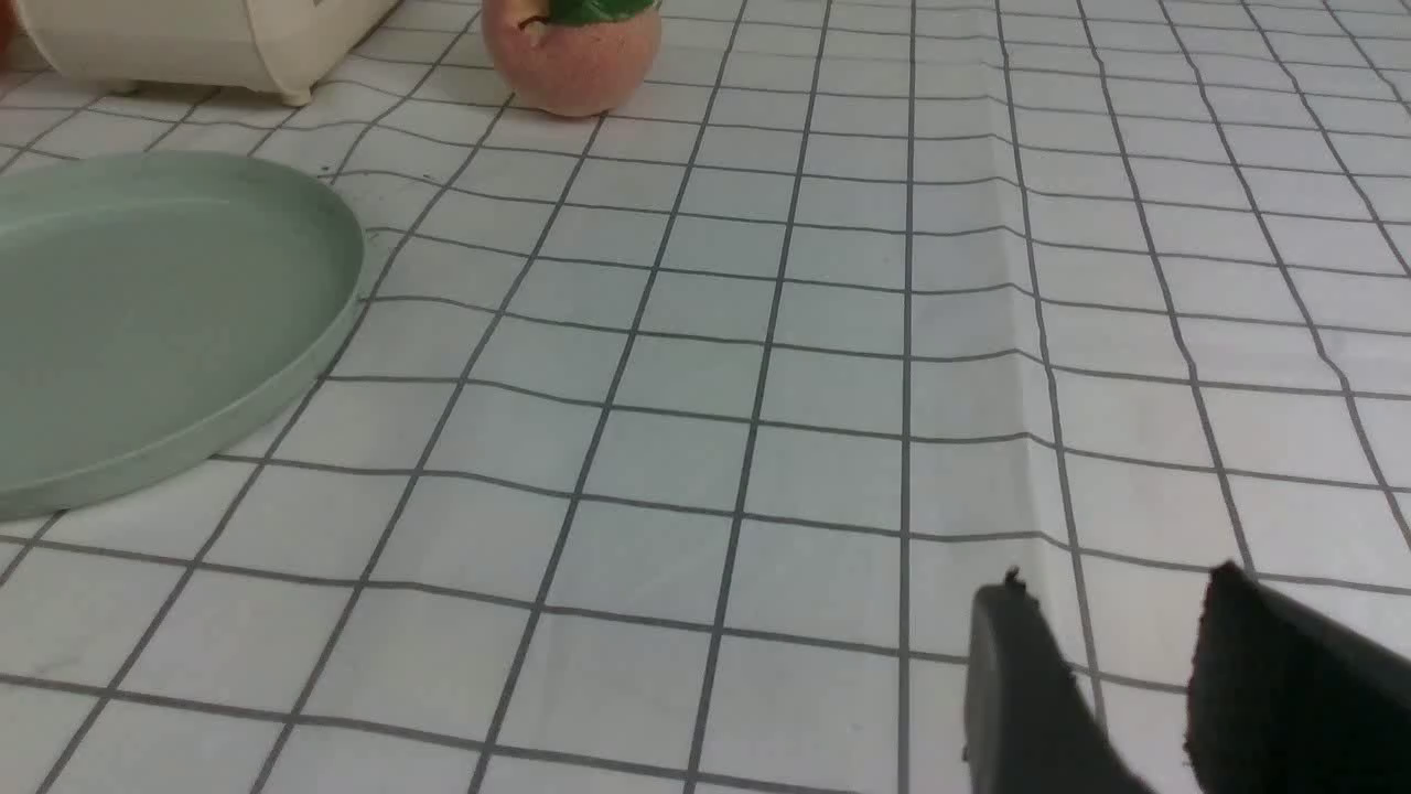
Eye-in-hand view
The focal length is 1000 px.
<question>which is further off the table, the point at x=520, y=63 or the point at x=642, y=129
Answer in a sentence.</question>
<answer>It's the point at x=520, y=63.</answer>
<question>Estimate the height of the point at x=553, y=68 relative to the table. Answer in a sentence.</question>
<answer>It's 3.0 centimeters up.</answer>
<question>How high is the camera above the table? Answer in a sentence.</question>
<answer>It's 21.1 centimeters up.</answer>
